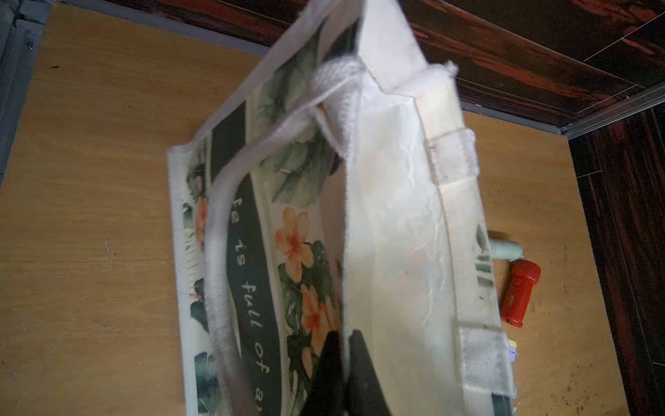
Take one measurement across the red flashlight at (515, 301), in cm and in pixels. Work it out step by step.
Physical span ≈ 12.4 cm
Edges: (508, 323), (529, 261)
Apparent span = √((529 - 508)² + (323 - 261)²) = 65 px
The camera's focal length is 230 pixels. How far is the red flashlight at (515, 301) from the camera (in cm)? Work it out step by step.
Depth = focal length · physical span / apparent span = 230 · 12.4 / 65 = 43.9 cm
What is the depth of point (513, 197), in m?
0.562
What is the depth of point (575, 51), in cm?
44.6
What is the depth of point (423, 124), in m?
0.166
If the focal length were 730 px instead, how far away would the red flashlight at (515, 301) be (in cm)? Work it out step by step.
Depth = focal length · physical span / apparent span = 730 · 12.4 / 65 = 139.3 cm
